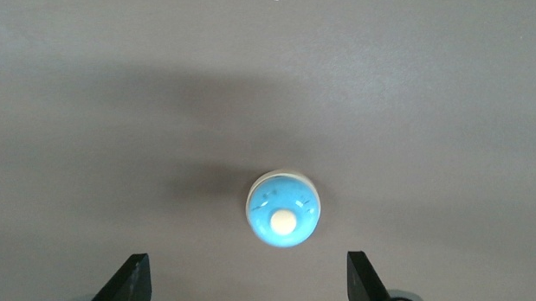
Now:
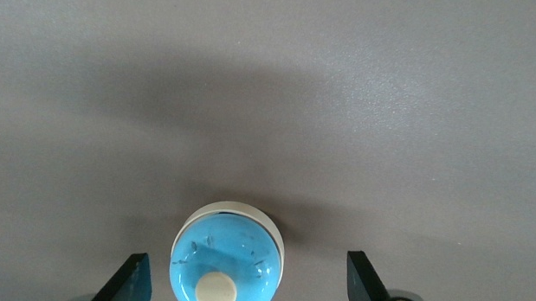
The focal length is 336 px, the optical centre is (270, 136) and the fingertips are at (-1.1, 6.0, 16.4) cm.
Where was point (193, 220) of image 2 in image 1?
[260, 183]
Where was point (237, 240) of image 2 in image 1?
[291, 190]
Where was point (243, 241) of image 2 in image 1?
[295, 190]
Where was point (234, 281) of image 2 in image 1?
[294, 213]
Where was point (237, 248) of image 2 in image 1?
[292, 194]
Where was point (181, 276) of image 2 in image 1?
[259, 215]
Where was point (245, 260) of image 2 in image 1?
[298, 201]
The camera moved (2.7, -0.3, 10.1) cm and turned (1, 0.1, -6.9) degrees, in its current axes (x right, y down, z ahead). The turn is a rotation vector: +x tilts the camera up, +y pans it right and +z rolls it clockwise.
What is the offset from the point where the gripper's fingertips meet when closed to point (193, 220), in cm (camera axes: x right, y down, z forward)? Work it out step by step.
Match in image 1: (260, 183)
Lens distortion: small
Corrected for the turn = (260, 183) rotated by (-1, -0.1, 6.9) degrees = (253, 187)
Shift in x = 253 - 193 = 60 px
Pixels from centre = 253 - 270 = -17 px
Depth = (focal length * move right - pixels from centre * move ahead) / shift = (336 * 2.7 - (-17) * 10.1) / 60 = (907.2 - (-171.7)) / 60 = 1078.9 / 60 = 18.0 cm
Right of the camera = (x - centre x) * depth / focal length = (193 - 270) * 18.0 / 336 = -4.1 cm
Down from the camera = (y - centre y) * depth / focal length = (220 - 136) * 18.0 / 336 = 4.5 cm
Offset = (right, down, depth) - fingertips = (-4.1, 4.5, 18.0) - (-1.1, 6.0, 16.4) = (-3.0, -1.5, 1.6) cm
Would the fingertips close on that exact spot? no
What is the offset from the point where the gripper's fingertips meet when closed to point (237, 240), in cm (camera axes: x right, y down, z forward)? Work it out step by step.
Match in image 1: (291, 190)
Lens distortion: small
Corrected for the turn = (291, 190) rotated by (-1, -0.1, 6.9) degrees = (283, 198)
Shift in x = 283 - 237 = 46 px
Pixels from centre = 283 - 270 = 13 px
Depth = (focal length * move right - pixels from centre * move ahead) / shift = (336 * 2.7 - 13 * 10.1) / 46 = (907.2 - 131.3) / 46 = 775.9 / 46 = 16.9 cm
Right of the camera = (x - centre x) * depth / focal length = (237 - 270) * 16.9 / 336 = -1.7 cm
Down from the camera = (y - centre y) * depth / focal length = (240 - 136) * 16.9 / 336 = 5.2 cm
Offset = (right, down, depth) - fingertips = (-1.7, 5.2, 16.9) - (-1.1, 6.0, 16.4) = (-0.6, -0.8, 0.5) cm
Would the fingertips close on that exact spot? maybe
